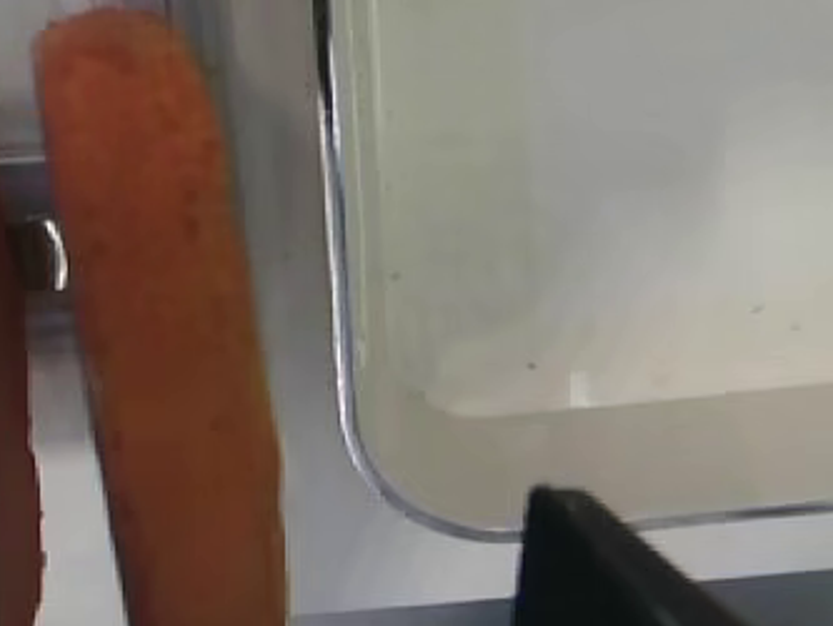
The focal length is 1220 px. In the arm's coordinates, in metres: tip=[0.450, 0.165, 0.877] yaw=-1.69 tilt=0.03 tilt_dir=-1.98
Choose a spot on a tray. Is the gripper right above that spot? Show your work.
Tray: pixel (353, 334)
Spot straight below the gripper: (257, 531)
Gap right in the picture ≈ 0.020 m
Gap up in the picture ≈ -0.019 m (measured in the arm's xy plane; from this camera angle, the point appears above the landing spot)
Picture right, in the arm's axes = (cos(yaw), sin(yaw)) = (cos(-1.69), sin(-1.69)) = (-0.119, -0.993)
Picture up, in the arm's axes = (-sin(yaw), cos(yaw)) = (0.993, -0.119)
Move = gap right × picture right + gap up × picture up = 0.020 × (-0.119, -0.993) + (-0.019) × (0.993, -0.119) = (-0.021, -0.018) m
Goal = tip + move = (0.450, 0.165) + (-0.021, -0.018) = (0.429, 0.147) m
Length of the move = √((-0.021)² + (-0.018)²) = 0.028 m
Lined up (within 0.02 m)? 0.028 ≥ 0.02, so no
